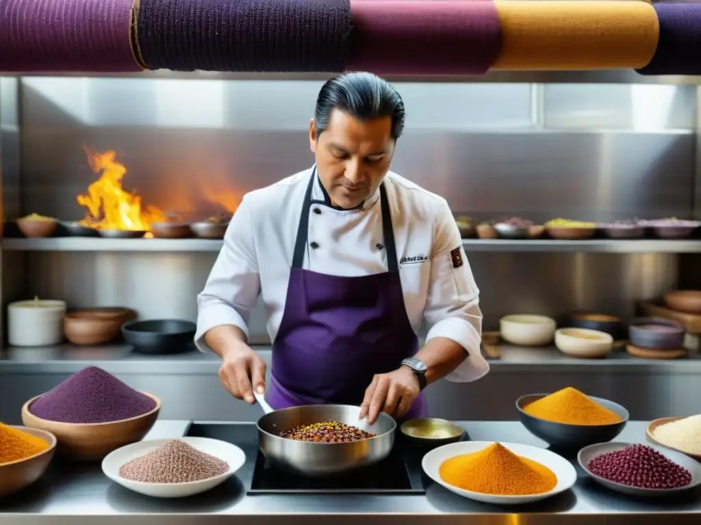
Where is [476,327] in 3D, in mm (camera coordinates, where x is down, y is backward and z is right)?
(208, -2201, 406)

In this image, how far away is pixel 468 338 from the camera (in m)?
2.10

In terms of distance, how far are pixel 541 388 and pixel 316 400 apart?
64.3 inches

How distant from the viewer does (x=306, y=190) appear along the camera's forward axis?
229 centimetres

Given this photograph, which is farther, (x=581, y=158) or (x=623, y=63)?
(x=581, y=158)

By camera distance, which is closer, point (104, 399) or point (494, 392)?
point (104, 399)

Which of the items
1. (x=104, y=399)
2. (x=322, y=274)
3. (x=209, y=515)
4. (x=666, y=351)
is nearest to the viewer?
(x=209, y=515)

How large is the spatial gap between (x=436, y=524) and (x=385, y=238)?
103 cm

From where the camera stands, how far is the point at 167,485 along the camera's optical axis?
143 centimetres

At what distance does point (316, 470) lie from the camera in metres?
1.51

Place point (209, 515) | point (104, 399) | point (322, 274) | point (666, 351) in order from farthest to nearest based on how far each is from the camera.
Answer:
point (666, 351), point (322, 274), point (104, 399), point (209, 515)

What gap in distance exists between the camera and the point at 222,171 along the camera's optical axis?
151 inches

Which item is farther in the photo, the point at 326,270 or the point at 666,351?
the point at 666,351

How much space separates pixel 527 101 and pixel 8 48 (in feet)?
9.73

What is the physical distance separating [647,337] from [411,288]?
1.81m

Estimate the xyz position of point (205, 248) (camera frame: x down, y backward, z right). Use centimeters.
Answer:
(-7, -340, -72)

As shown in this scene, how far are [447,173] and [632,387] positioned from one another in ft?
4.91

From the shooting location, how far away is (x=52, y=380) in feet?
10.8

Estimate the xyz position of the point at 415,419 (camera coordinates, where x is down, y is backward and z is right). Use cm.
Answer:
(44, -194, 19)

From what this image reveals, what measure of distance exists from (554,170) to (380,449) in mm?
2764

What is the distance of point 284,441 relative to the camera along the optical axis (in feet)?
4.93

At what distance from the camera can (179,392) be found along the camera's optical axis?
11.2 feet

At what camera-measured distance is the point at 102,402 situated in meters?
1.70
